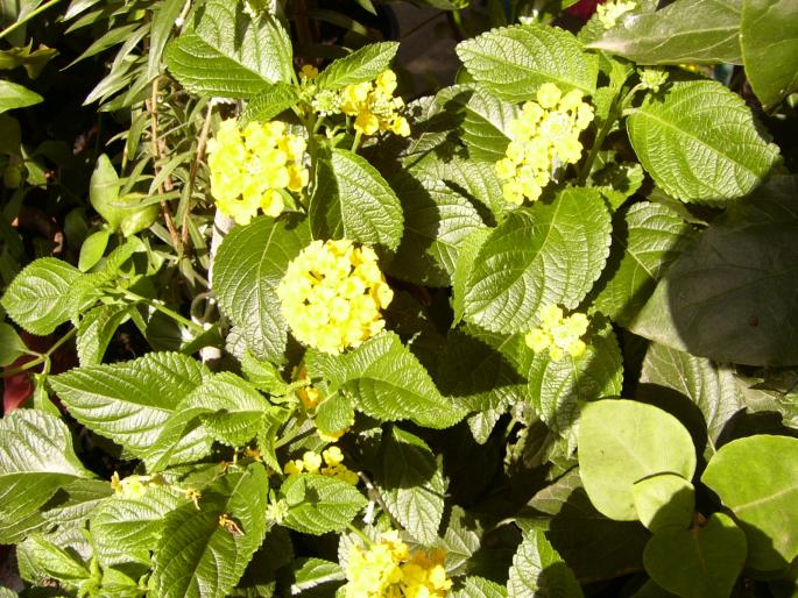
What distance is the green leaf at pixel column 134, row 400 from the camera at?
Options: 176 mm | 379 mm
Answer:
379 mm
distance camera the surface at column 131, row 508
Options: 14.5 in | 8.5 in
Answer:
14.5 in
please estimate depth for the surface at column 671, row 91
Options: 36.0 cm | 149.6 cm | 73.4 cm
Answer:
36.0 cm
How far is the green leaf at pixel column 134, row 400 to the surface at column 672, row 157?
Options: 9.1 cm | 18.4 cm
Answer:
18.4 cm
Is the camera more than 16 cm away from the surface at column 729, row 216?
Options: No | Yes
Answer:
Yes
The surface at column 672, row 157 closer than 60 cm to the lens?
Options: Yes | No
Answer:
Yes
